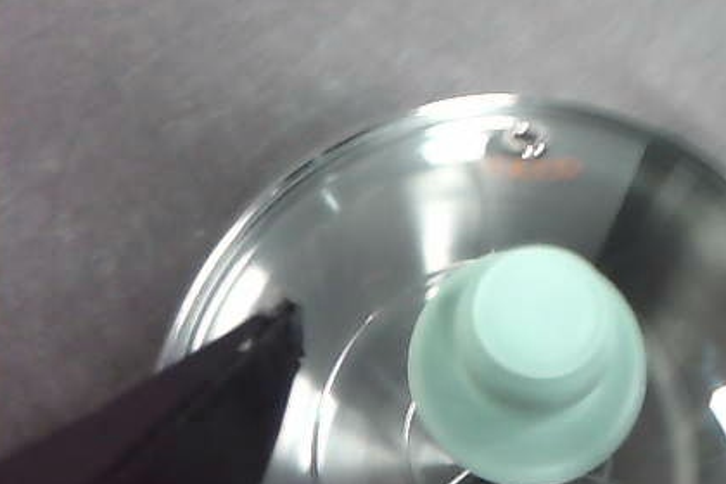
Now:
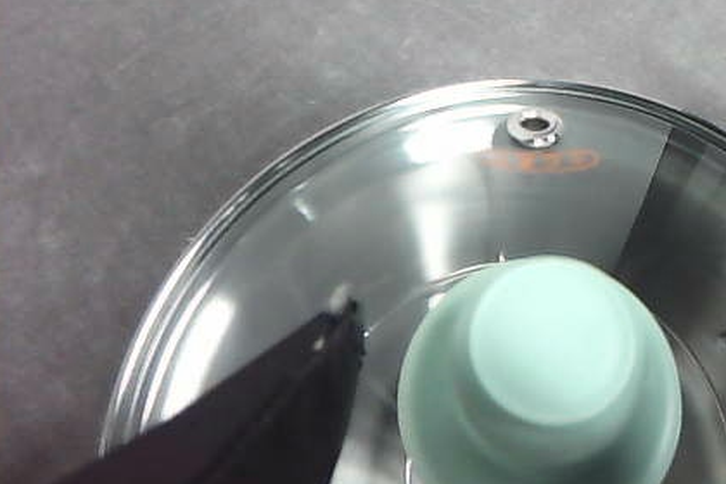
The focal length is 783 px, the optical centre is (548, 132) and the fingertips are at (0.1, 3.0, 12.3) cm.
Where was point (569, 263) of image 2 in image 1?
[556, 250]
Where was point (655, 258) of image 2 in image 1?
[629, 253]
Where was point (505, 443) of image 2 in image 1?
[502, 395]
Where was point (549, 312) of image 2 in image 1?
[539, 289]
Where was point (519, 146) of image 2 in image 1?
[511, 156]
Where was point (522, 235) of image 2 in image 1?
[511, 234]
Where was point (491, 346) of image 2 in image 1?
[490, 316]
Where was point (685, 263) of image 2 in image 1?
[655, 258]
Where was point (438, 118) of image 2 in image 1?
[440, 130]
